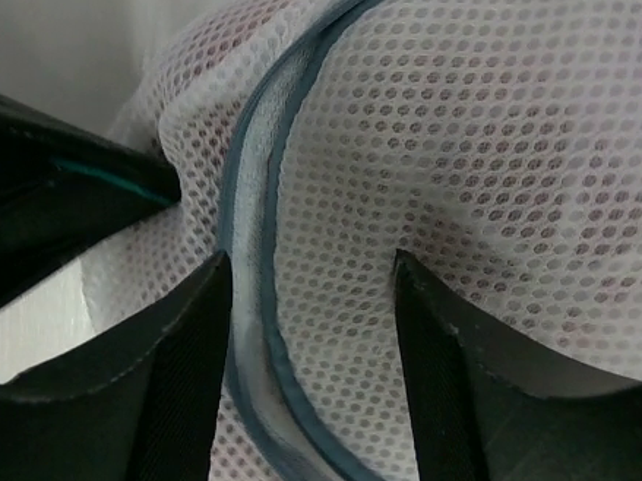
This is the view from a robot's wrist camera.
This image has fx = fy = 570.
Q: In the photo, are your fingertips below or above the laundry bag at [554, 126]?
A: Below.
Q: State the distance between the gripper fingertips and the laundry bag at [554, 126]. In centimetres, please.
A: About 7.0 centimeters.
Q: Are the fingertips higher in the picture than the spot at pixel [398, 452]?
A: Yes.
